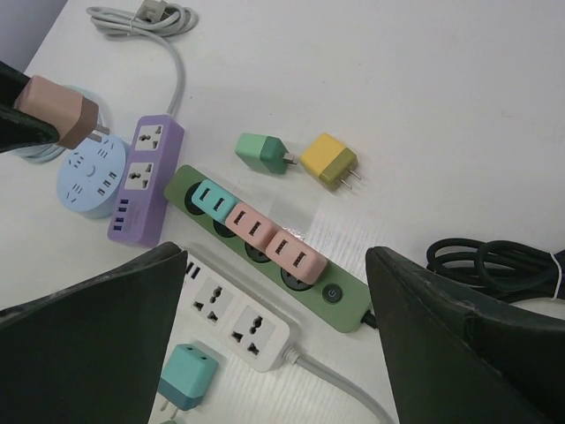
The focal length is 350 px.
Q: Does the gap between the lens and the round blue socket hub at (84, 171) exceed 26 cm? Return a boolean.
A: True
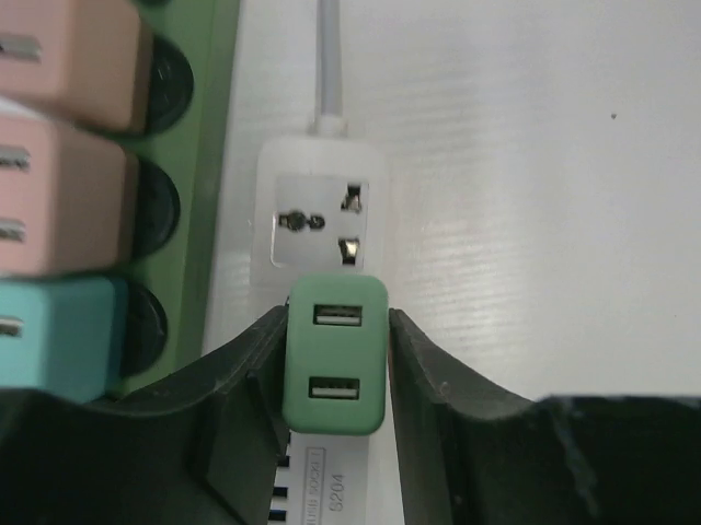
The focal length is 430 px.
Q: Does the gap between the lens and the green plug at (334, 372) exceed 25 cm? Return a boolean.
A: False
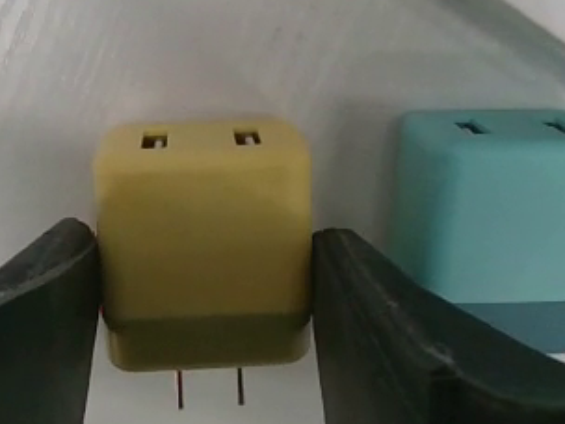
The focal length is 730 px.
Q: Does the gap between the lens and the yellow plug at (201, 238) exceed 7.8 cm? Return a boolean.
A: True
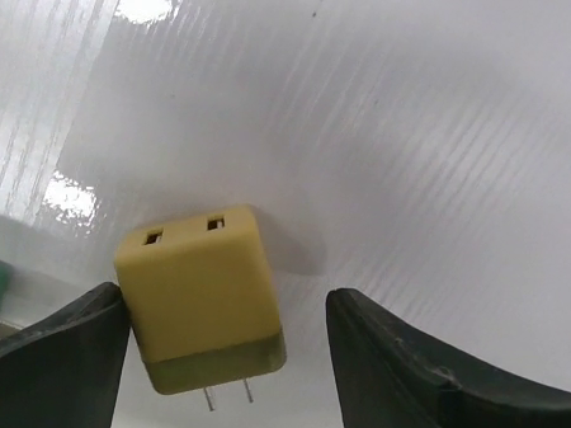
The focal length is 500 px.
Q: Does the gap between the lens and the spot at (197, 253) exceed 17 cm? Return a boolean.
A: False
